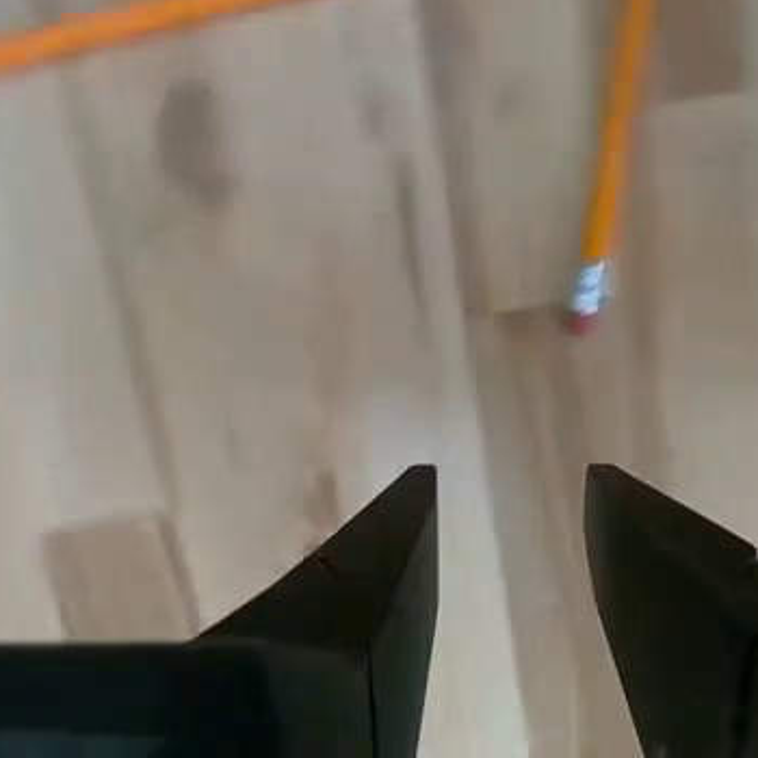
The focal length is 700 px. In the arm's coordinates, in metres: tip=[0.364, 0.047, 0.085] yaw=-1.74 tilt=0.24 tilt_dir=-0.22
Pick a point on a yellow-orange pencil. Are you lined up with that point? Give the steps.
Yellow-orange pencil: pixel (618, 150)
Where the gripper would land: (489, 394)
Error right in the picture ≈ 0.034 m
Error up in the picture ≈ 0.068 m
Picture right, in the arm's axes = (cos(yaw), sin(yaw)) = (cos(-1.74), sin(-1.74)) = (-0.168, -0.986)
Picture up, in the arm's axes = (-sin(yaw), cos(yaw)) = (0.986, -0.168)
Move = error right × picture right + error up × picture up = 0.034 × (-0.168, -0.986) + 0.068 × (0.986, -0.168) = (0.061, -0.045) m
Target = tip + move = (0.364, 0.047) + (0.061, -0.045) = (0.425, 0.002) m
Distance to move = √(0.061² + (-0.045)²) = 0.076 m
Lined up (within 0.02 m)? 0.076 ≥ 0.02, so no
